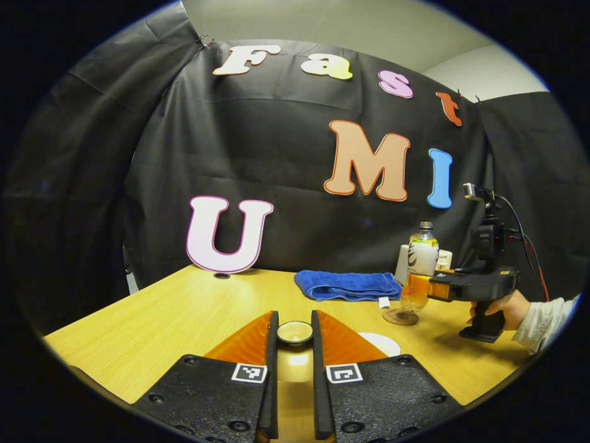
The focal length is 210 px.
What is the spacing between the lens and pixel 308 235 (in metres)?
0.66

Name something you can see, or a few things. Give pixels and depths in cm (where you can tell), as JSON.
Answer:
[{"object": "round brown coaster", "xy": [400, 317], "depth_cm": 33.3}, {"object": "bottle", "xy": [420, 263], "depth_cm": 27.7}, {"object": "teacup lid", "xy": [295, 333]}, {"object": "wooden table", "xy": [190, 321], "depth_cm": 26.1}]

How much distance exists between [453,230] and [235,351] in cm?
86.3

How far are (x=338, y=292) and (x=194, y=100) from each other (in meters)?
0.88

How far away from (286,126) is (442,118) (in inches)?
28.24

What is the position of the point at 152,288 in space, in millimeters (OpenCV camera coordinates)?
(-311, 166, 337)

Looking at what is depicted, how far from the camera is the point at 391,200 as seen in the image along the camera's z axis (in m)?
0.64

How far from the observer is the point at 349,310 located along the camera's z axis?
1.260 feet

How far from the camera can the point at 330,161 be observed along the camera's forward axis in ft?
2.11

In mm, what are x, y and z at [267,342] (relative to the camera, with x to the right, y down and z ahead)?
(-16, 82, 100)

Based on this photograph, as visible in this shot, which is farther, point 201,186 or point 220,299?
point 201,186

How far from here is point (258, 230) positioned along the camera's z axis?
63.4 centimetres

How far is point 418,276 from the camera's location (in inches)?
10.50

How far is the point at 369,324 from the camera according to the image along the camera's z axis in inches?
12.60

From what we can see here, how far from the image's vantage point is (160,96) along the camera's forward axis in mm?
485

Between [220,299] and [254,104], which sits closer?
[220,299]

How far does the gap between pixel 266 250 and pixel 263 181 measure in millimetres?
258

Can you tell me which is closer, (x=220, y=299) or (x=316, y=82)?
(x=220, y=299)
